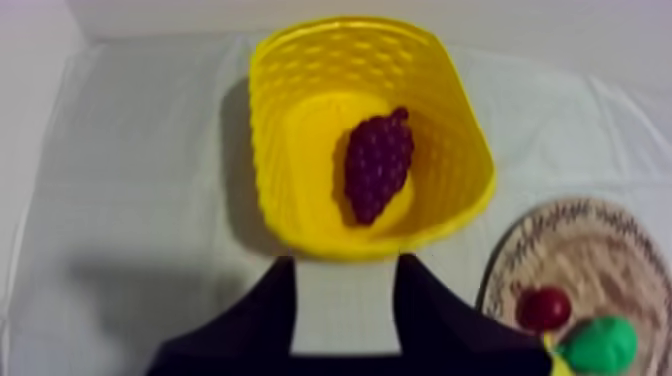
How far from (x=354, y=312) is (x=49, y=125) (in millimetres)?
454

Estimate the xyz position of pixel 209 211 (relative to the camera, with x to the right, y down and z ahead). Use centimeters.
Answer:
(-13.1, 2.1, 38.7)

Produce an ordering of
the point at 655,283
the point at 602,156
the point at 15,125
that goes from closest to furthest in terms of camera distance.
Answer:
1. the point at 15,125
2. the point at 655,283
3. the point at 602,156

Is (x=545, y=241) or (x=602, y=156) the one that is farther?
(x=602, y=156)

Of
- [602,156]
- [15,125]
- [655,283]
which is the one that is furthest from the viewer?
[602,156]

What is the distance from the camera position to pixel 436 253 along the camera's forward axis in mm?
388

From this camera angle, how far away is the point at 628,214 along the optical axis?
407 mm

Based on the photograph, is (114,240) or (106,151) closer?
(114,240)

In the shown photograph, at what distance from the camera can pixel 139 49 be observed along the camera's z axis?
0.466 meters

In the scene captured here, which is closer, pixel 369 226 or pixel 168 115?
pixel 369 226

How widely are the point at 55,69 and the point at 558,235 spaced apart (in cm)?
68.2

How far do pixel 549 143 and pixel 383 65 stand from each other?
24.6 cm

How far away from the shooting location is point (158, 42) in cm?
47.2

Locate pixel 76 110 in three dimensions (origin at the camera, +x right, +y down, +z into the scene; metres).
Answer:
(-0.345, -0.107, 0.422)

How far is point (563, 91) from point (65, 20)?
2.414 ft

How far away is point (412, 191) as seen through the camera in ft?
1.335

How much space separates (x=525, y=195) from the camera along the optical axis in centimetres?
42.1

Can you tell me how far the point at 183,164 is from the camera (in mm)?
405

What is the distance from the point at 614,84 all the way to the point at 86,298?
81.8cm

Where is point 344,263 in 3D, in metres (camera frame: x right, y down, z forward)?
(0.009, 0.071, 0.377)

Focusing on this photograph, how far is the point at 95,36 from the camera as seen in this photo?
462 mm

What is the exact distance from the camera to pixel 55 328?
317mm

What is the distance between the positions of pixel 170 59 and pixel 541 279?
0.531m
